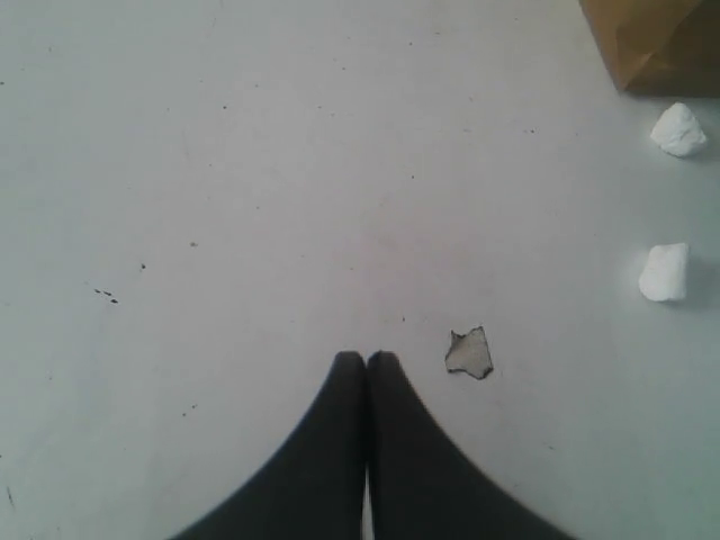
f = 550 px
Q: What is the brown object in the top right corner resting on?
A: The brown object is resting on a pale, speckled surface.
Q: Find the distance between the point at (234, 352) and the camera. (in cm) Leave out the unit.
A: 20.1
Q: Please compare the point at (633, 55) and the spot @ (469, 352) and say which is nearer to the camera.
A: spot @ (469, 352)
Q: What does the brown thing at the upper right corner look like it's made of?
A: Cardboard or brown paper
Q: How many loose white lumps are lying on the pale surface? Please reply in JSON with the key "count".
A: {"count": 2}
